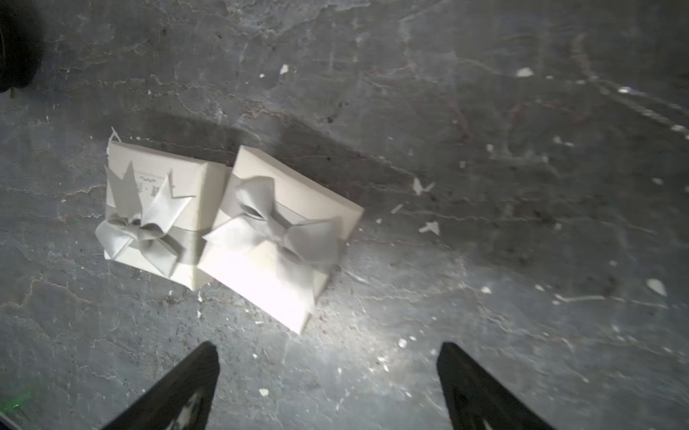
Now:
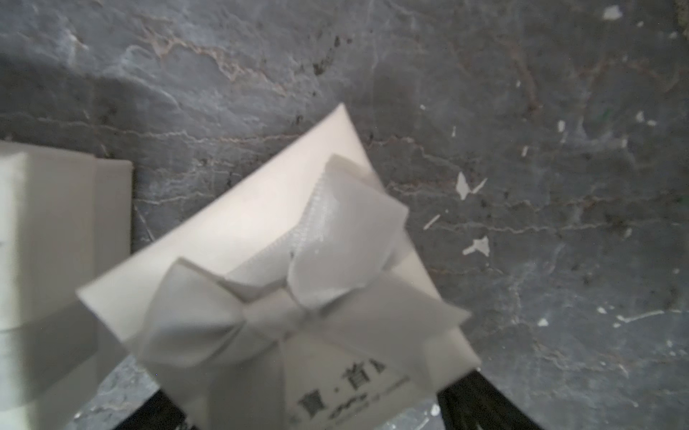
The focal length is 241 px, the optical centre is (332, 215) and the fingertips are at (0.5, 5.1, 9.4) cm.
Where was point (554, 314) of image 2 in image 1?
[495, 285]
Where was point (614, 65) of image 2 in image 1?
[530, 105]
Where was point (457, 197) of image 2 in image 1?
[414, 193]
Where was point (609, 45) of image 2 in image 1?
[524, 93]
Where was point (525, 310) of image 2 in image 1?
[469, 278]
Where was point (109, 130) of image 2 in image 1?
[231, 153]
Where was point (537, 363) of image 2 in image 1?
[483, 322]
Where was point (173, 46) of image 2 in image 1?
[261, 112]
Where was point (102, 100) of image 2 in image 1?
[229, 139]
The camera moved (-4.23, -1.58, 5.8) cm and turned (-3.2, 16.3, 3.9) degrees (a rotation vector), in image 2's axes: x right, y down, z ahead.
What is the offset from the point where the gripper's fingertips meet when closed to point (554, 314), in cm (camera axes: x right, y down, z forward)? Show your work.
Same point in image 1: (495, 285)
Lens distortion: small
Corrected for the turn = (495, 285) rotated by (3.2, -16.3, -3.9) degrees = (411, 255)
Shift in x = 411 - 554 = -143 px
Pixels from centre = 411 - 332 = 79 px
Depth = (focal length · move right - pixels from centre · move ahead) / shift = (241 · (-4.23) - 79 · 5.8) / (-143) = (-1019.43 - 458.2) / (-143) = -1477.63 / (-143) = 10.3 cm
Right of the camera ≈ 9.6 cm
Down from the camera ≈ 4.0 cm
From the fingertips = (right, down, depth) - fingertips = (9.6, 4.0, 10.3) - (0.5, 5.1, 9.4) = (9.1, -1.1, 0.9) cm
Would closing now pinch that exact spot? no
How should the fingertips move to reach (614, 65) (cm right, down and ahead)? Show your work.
Same point in image 1: (530, 105)
Lens distortion: small
Corrected for the turn = (530, 105) rotated by (3.2, -16.3, -3.9) degrees = (431, 98)
Shift in x = 431 - 614 = -183 px
Pixels from centre = 431 - 332 = 99 px
Depth = (focal length · move right - pixels from centre · move ahead) / shift = (241 · (-4.23) - 99 · 5.8) / (-183) = (-1019.43 - 574.2) / (-183) = -1593.63 / (-183) = 8.7 cm
Right of the camera ≈ 10.2 cm
Down from the camera ≈ -5.0 cm
From the fingertips = (right, down, depth) - fingertips = (10.2, -5.0, 8.7) - (0.5, 5.1, 9.4) = (9.7, -10.1, -0.7) cm
Would closing now pinch that exact spot? no
